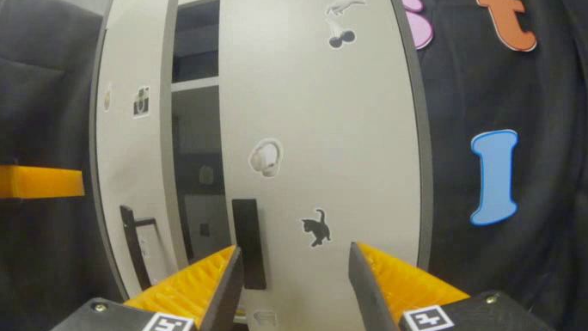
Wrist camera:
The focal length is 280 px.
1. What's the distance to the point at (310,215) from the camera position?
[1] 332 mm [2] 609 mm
1
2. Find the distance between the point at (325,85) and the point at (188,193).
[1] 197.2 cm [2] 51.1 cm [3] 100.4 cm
2
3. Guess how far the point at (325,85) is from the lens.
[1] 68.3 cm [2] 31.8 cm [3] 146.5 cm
2
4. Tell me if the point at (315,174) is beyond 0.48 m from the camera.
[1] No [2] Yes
1
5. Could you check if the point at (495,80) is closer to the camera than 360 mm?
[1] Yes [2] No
2
